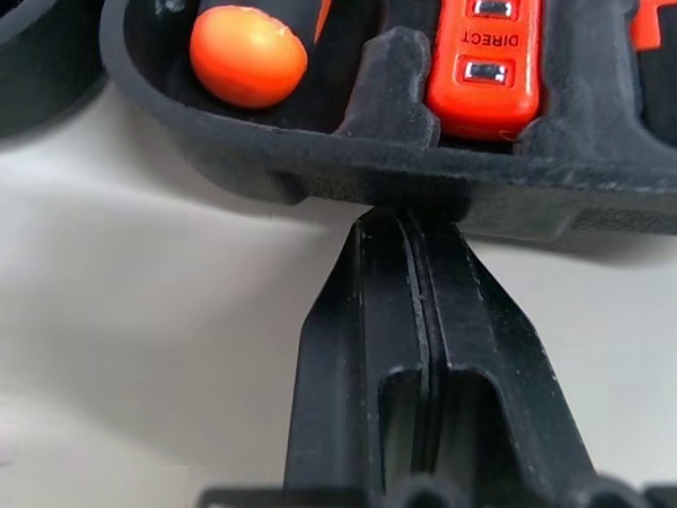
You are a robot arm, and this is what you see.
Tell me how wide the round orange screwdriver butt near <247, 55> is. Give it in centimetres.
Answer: about 2.2 centimetres
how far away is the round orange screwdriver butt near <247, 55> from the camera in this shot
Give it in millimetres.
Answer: about 97 millimetres
